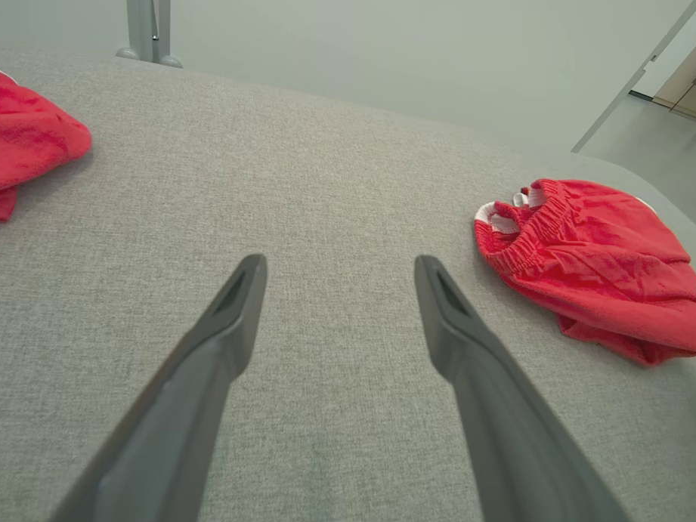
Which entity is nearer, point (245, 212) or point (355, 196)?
point (245, 212)

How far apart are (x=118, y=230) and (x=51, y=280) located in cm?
4.1

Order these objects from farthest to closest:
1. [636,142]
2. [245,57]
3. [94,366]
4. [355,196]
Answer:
1. [636,142]
2. [245,57]
3. [355,196]
4. [94,366]

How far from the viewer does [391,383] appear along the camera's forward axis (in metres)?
0.195

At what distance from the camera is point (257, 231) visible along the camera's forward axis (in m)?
0.223

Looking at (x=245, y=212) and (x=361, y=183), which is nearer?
(x=245, y=212)

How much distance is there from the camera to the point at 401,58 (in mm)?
664

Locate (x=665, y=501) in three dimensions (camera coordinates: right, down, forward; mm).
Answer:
(193, 146, 225)

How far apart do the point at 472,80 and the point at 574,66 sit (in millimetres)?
212

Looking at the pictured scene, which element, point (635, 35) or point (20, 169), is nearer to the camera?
point (20, 169)

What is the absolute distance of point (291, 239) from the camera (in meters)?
0.227

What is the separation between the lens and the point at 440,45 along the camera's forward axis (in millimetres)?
658

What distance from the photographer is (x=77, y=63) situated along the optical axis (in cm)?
29.6

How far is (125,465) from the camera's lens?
5.4cm

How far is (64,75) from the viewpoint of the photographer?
0.275 metres

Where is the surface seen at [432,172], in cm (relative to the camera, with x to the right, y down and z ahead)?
(7.7, -8.1, 33.6)

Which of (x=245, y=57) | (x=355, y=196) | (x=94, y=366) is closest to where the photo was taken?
(x=94, y=366)

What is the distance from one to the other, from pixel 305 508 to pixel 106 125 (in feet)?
0.870

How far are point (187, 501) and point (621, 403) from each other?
27.9 cm

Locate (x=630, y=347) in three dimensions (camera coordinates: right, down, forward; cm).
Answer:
(19.6, 6.0, 26.3)

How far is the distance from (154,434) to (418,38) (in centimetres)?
73.7

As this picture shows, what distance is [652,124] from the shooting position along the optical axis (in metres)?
2.586

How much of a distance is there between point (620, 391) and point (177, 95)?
1.316 feet
